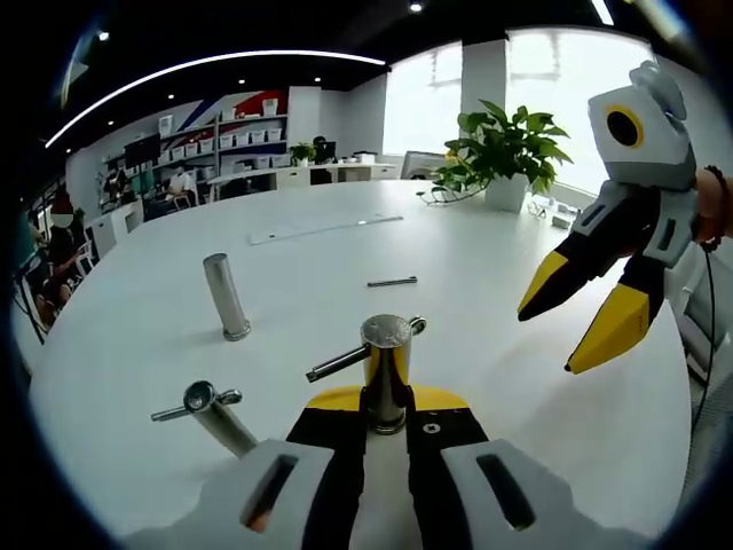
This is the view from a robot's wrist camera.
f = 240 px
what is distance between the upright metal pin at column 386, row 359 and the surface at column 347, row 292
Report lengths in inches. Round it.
about 6 in
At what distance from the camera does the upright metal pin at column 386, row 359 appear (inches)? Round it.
about 3 in
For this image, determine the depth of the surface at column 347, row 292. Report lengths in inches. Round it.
about 9 in
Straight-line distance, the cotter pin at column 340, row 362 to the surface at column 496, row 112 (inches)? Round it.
about 32 in
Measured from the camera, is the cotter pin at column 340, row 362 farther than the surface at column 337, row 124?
no
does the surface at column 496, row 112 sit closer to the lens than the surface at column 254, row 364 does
no
